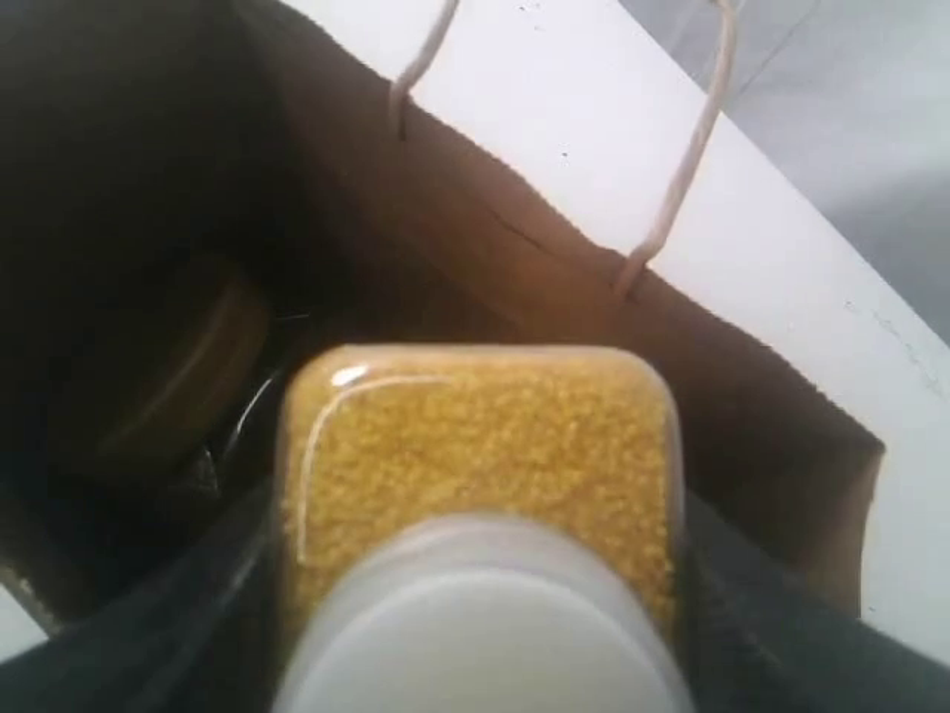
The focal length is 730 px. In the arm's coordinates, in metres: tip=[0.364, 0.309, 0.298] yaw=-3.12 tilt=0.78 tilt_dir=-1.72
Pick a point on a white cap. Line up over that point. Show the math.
White cap: at (523, 639)
Spot straight below the gripper: (470, 518)
Error right in the picture ≈ -0.003 m
Error up in the picture ≈ -0.019 m
Picture right, in the arm's axes = (cos(yaw), sin(yaw)) = (cos(-3.12), sin(-3.12)) = (-1.000, -0.022)
Picture up, in the arm's axes = (-sin(yaw), cos(yaw)) = (0.022, -1.000)
Move = error right × picture right + error up × picture up = -0.003 × (-1.000, -0.022) + (-0.019) × (0.022, -1.000) = (0.003, 0.019) m
Target = tip + move = (0.364, 0.309) + (0.003, 0.019) = (0.367, 0.328) m
Distance to move = √(0.003² + 0.019²) = 0.019 m
Lined up to begin with (within 0.02 m)? 0.019 < 0.02, so yes
